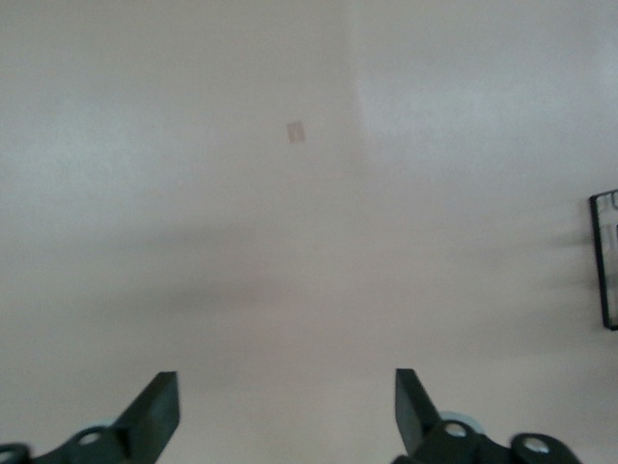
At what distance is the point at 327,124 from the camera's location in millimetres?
560

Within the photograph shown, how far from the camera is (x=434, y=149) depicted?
1.851 feet

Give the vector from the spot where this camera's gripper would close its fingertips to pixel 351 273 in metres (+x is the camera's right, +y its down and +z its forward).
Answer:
(0.074, -0.003, 0.438)

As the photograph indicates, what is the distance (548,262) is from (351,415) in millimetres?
414

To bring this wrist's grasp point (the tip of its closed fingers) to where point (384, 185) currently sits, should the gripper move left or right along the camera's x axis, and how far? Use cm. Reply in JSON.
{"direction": "right", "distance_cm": 12.2}

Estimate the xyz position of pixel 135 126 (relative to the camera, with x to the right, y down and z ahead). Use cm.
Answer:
(-26.8, -16.7, 56.6)

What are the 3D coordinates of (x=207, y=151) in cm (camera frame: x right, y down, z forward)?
(-16.0, -13.0, 57.1)

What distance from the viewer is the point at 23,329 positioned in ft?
2.07

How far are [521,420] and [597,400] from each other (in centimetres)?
12.9

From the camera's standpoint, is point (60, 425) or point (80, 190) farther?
point (60, 425)

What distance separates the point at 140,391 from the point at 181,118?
46.8cm

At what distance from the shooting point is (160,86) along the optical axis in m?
0.55

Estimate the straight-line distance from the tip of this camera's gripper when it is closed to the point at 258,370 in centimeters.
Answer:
50.8

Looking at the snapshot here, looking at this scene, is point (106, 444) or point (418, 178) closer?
point (106, 444)

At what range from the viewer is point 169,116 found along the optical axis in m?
0.56

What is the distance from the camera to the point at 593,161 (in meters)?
0.56

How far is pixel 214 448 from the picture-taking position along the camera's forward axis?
667 millimetres

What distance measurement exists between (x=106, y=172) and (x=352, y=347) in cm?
48.4

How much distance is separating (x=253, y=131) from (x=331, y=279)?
260 millimetres

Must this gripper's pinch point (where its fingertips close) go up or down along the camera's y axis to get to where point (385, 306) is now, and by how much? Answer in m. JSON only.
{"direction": "down", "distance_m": 0.053}

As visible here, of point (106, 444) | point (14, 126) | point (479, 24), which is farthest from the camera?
point (14, 126)

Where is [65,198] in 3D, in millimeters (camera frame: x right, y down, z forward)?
(-392, -60, 589)

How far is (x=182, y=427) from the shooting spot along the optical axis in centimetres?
66.1

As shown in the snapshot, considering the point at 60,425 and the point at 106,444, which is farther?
the point at 60,425

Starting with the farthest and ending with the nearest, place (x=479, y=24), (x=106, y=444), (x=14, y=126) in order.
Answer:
(x=14, y=126) → (x=479, y=24) → (x=106, y=444)

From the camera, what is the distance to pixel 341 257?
598 mm

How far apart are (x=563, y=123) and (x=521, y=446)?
0.60 metres
